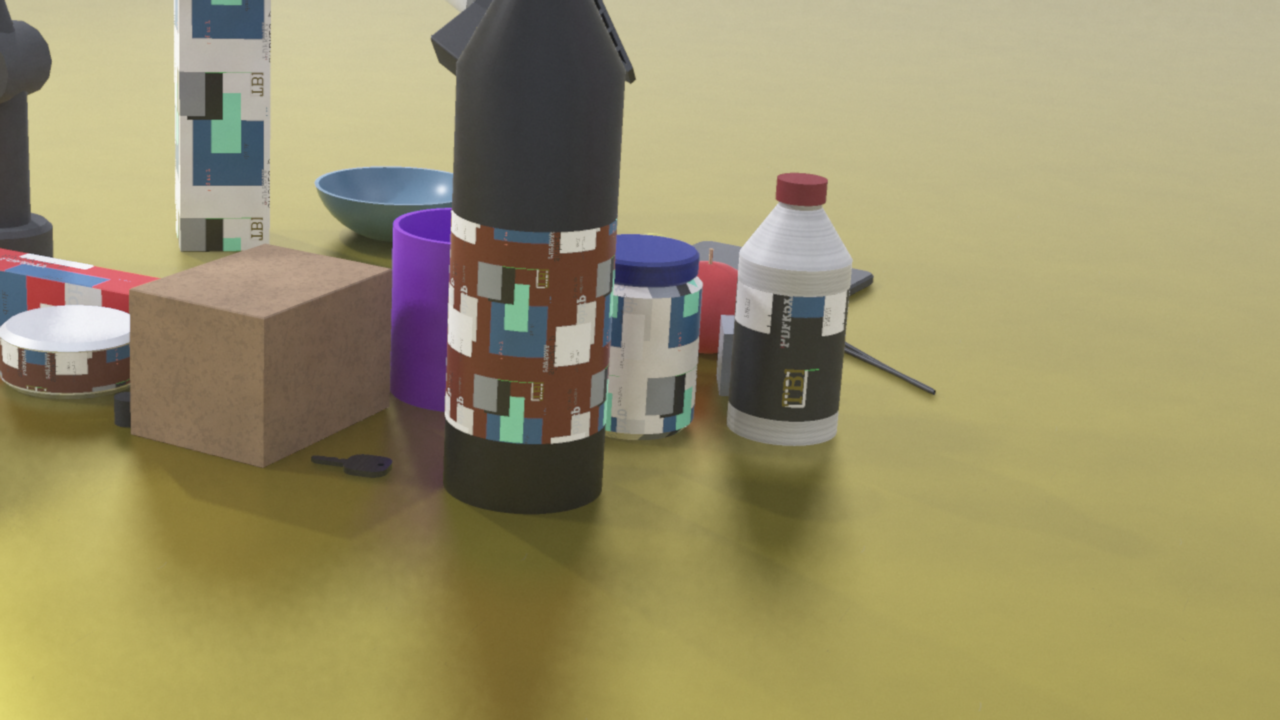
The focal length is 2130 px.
camera depth of the bottle at <790, 321>: 1.2 metres
nearest pick (the can at <66, 352>, point <628, 1>): the can at <66, 352>
further back: the jar at <653, 337> or the bowl at <382, 191>: the bowl
the jar at <653, 337> / point <401, 495> distance: 0.2 metres
depth reading for point <438, 256>: 1.3 metres
